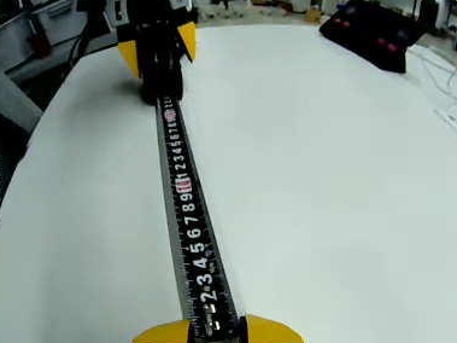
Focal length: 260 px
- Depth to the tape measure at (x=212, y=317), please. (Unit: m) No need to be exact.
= 0.12
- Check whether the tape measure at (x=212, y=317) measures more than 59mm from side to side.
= no
